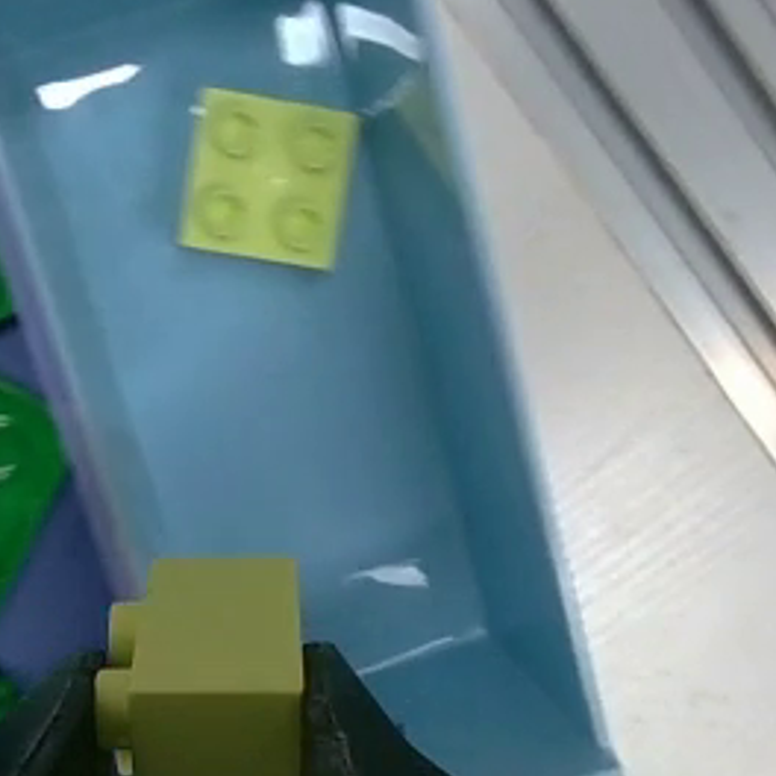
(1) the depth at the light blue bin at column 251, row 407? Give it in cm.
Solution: ~26 centimetres
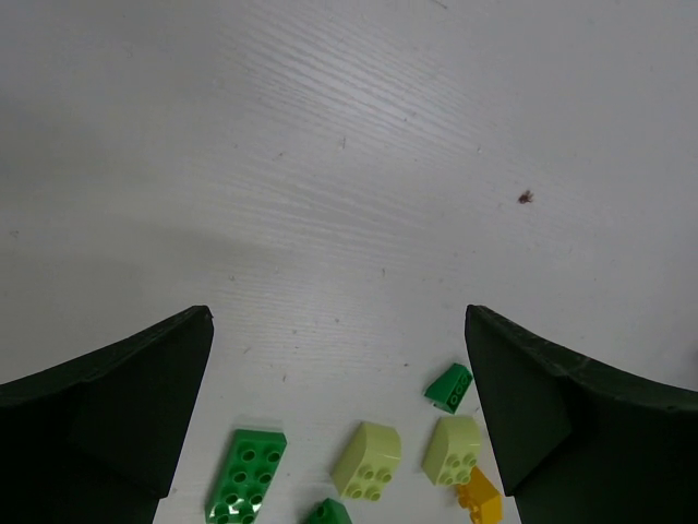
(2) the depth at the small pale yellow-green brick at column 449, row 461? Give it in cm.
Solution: ~31 centimetres
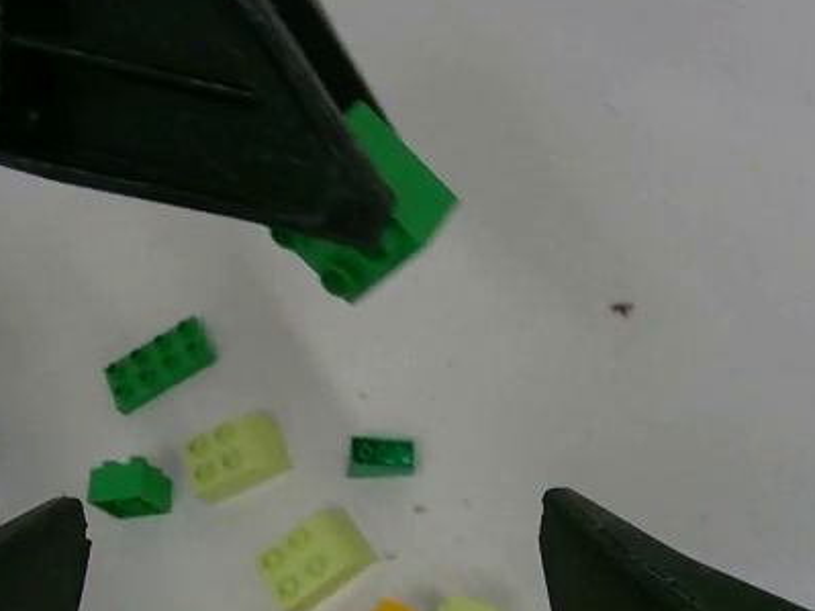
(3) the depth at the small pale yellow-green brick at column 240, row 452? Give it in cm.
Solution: ~41 centimetres
